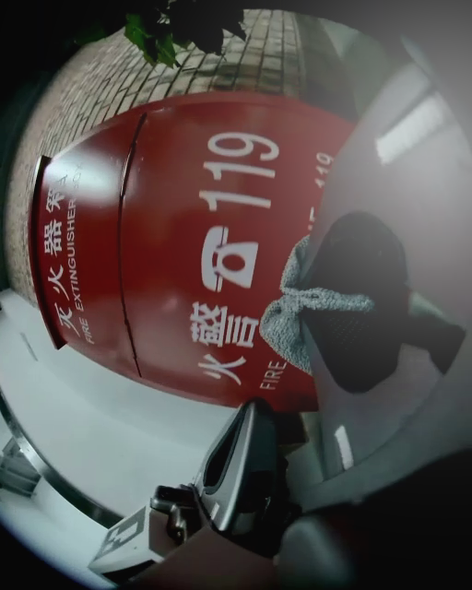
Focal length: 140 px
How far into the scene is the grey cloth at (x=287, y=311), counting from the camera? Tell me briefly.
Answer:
About 0.104 m.
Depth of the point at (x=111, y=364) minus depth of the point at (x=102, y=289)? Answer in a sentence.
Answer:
Depth difference is 0.040 m.
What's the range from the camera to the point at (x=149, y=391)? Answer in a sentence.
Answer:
I'd estimate 0.365 m.
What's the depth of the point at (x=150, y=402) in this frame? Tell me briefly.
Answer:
0.344 m from the camera.
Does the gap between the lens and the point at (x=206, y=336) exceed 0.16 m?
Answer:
No
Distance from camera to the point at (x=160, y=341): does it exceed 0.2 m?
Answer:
No
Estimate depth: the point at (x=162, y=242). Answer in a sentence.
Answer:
It's about 0.099 m away.
